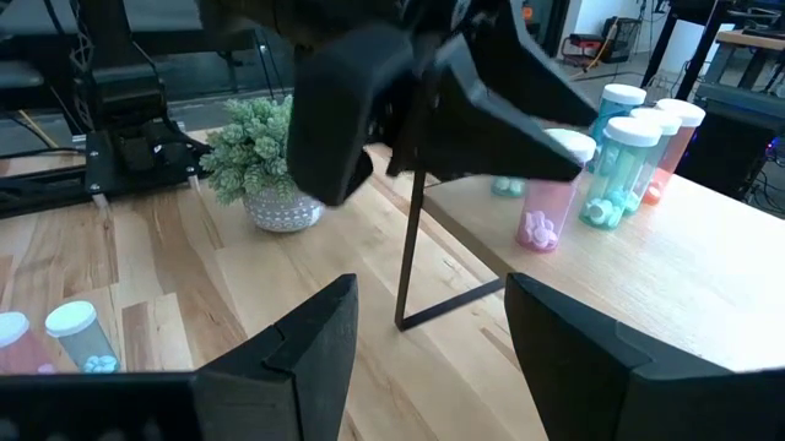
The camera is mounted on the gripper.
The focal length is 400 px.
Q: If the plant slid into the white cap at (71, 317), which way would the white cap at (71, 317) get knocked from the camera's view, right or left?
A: left
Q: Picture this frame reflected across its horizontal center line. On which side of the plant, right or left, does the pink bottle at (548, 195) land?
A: right
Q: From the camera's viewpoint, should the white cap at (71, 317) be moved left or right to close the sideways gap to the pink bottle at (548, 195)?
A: right
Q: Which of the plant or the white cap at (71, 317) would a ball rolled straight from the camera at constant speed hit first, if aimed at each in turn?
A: the white cap
